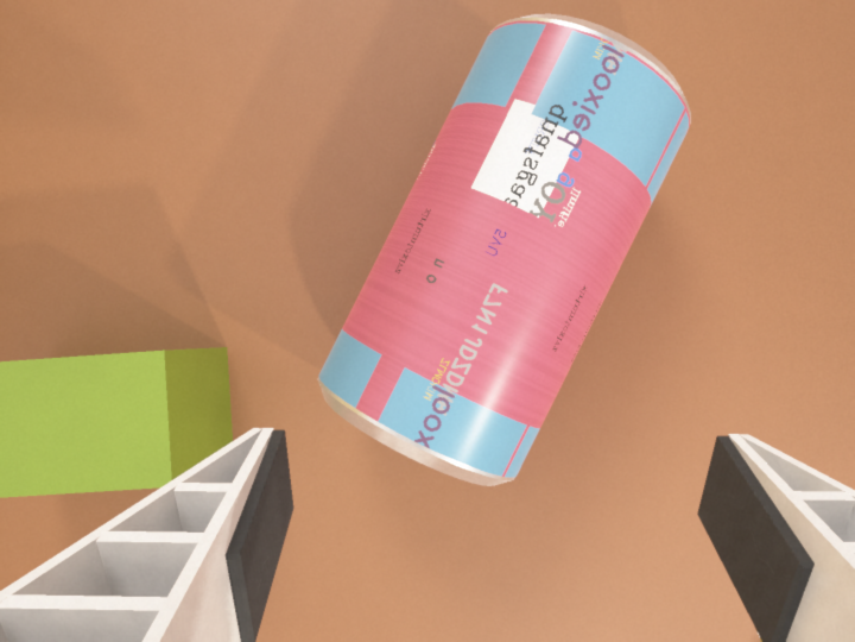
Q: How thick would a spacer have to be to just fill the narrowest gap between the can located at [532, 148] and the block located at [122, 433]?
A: 0.04 metres.
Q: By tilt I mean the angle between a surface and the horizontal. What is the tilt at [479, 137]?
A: 35°.
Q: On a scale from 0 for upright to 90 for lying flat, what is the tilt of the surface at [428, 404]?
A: 88°.
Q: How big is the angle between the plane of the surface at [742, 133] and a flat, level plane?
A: 0°.
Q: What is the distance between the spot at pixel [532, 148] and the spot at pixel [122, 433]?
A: 0.14 metres.
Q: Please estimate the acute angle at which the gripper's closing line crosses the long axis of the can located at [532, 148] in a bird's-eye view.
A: 64°.
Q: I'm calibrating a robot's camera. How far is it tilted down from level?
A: 87°.
